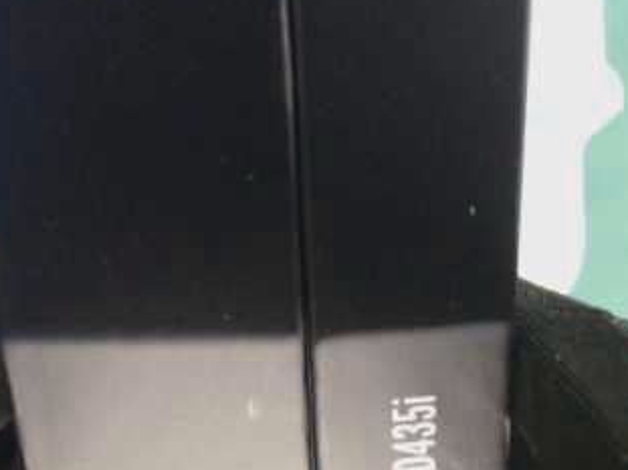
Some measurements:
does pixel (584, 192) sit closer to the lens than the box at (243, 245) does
Nope
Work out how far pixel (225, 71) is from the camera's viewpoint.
0.110 m
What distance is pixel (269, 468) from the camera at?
0.132 m
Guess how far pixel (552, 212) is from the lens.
0.323 m
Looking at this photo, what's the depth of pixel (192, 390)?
0.127 m
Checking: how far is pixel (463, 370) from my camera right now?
0.128 m
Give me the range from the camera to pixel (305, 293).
0.122 m
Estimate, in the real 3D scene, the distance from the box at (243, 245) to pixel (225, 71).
0.017 m
